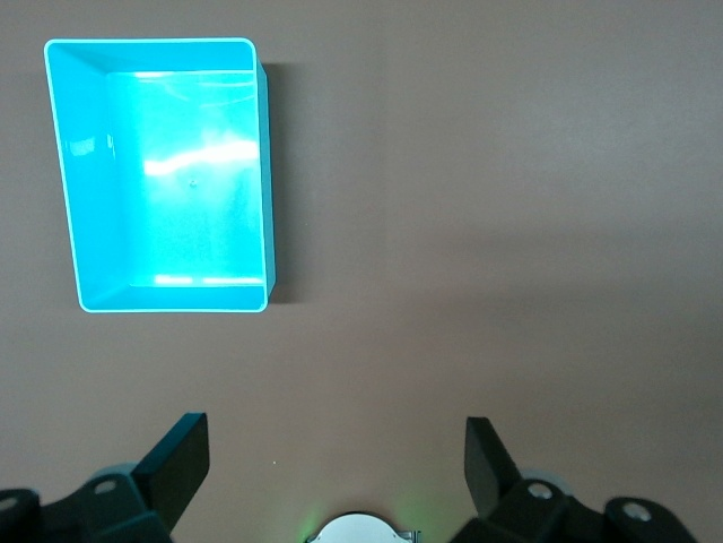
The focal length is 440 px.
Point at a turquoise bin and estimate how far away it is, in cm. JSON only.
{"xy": [162, 119], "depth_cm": 60.1}
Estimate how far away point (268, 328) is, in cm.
66.0
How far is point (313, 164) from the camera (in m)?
0.613
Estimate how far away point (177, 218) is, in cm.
62.8
